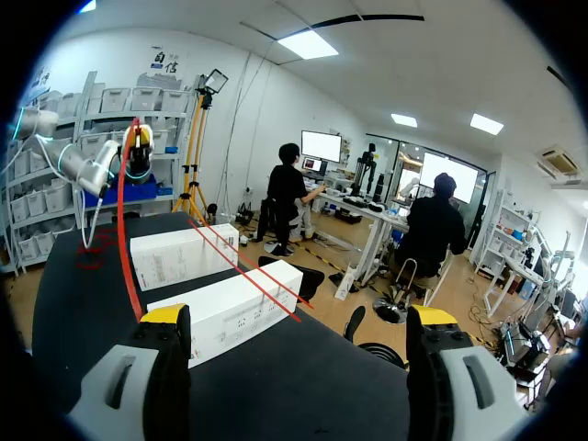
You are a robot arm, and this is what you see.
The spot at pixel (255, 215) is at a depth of 3.14 m.
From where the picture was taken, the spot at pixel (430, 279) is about 1.15 m away.
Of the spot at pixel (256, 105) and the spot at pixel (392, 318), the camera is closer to the spot at pixel (392, 318).
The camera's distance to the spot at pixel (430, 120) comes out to 2.94 m.
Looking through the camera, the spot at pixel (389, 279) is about 2.05 m away.
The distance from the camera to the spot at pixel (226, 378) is 0.22 m.
